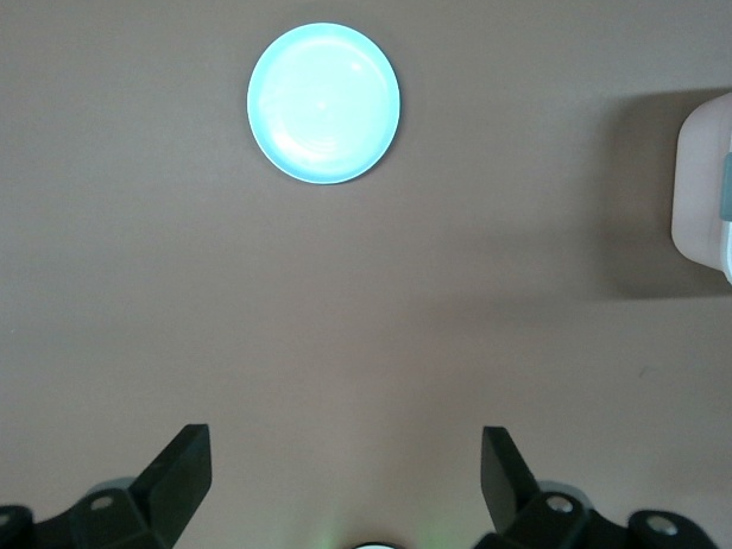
Input: How far is the point at (437, 233) beyond the point at (712, 213) as seen from the camera, in cm?
Output: 11.9
Input: How far is the point at (305, 136) beyond the point at (504, 500) as seen from the camera, in cm?
Output: 44.9
Input: How far away from the viewer does the point at (364, 511) sit, in cm?
Output: 68.0
Input: depth from camera for the point at (723, 531)
Use cm.
Output: 65.4
Input: what is distance of the point at (284, 420) to the camera
Use cm.
Output: 65.8
